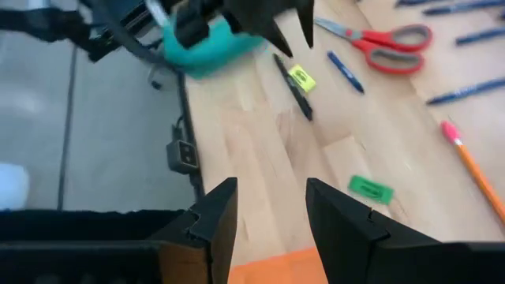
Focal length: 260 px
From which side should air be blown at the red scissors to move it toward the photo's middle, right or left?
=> Right
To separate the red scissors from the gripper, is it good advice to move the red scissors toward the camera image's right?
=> Yes
